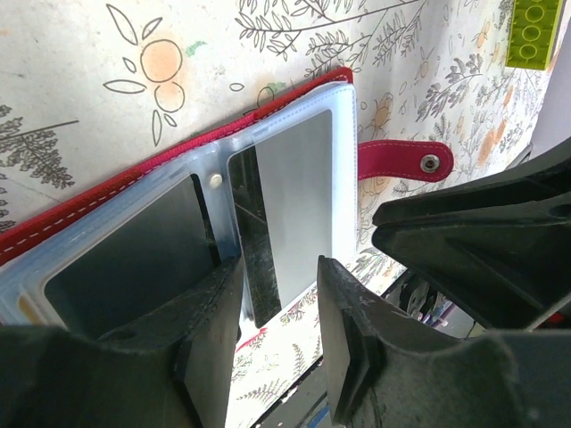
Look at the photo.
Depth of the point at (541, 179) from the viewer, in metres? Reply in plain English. About 0.180 m from the camera.
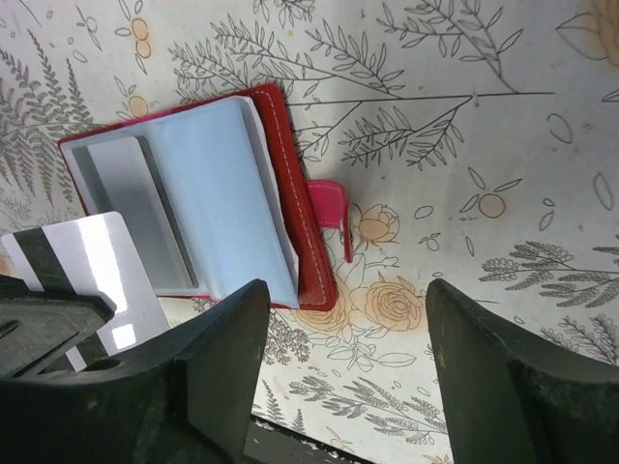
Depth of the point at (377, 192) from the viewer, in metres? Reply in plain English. About 0.166 m from the camera.
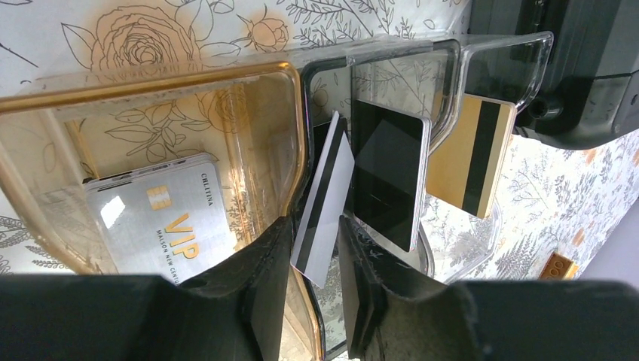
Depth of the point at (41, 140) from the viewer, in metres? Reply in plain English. About 0.124 m from the camera.
